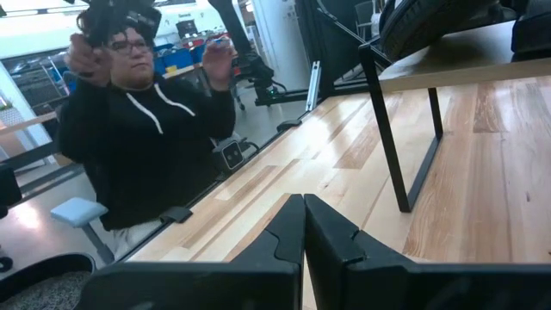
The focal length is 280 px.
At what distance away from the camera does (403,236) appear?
0.271 meters

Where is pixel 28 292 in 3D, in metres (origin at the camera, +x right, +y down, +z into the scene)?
(-0.189, 0.103, 0.211)

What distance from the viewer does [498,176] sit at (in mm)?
310

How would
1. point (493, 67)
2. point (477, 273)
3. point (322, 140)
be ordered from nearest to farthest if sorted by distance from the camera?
point (477, 273)
point (493, 67)
point (322, 140)

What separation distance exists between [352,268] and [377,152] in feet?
1.343

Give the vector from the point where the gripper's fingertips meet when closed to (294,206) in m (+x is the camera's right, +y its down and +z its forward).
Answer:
(-0.005, -0.002, -0.017)

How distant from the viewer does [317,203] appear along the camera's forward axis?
3.74 inches

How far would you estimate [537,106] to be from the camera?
43.4 cm

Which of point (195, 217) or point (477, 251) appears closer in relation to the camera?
point (477, 251)

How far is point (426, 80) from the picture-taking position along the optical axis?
0.719ft

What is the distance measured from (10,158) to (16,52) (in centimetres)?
124.1

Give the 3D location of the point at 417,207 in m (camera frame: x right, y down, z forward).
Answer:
(0.151, 0.055, 0.302)

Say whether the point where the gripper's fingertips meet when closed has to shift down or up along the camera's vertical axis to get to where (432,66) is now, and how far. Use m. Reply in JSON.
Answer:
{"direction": "up", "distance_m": 0.093}

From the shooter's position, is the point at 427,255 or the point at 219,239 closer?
the point at 427,255

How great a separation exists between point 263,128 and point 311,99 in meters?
0.157

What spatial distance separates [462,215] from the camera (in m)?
0.272

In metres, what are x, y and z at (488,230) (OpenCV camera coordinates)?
(0.189, 0.066, 0.248)

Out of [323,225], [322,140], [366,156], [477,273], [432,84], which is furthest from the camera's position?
[322,140]

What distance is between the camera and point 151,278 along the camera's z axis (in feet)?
0.116

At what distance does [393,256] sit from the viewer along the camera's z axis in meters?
0.061

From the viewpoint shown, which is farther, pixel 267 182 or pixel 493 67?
pixel 267 182

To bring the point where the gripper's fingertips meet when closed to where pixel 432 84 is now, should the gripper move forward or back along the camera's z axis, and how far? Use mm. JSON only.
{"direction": "forward", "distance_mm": 109}

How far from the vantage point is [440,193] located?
0.312m

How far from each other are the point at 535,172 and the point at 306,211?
34.2 centimetres

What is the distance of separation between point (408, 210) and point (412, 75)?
0.147 m

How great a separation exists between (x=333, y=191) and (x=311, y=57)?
0.532 metres

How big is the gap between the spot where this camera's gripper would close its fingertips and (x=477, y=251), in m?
0.209
